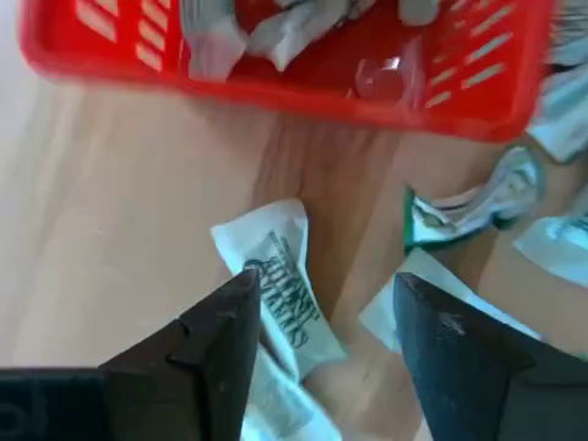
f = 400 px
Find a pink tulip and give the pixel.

I can't see the pink tulip here.

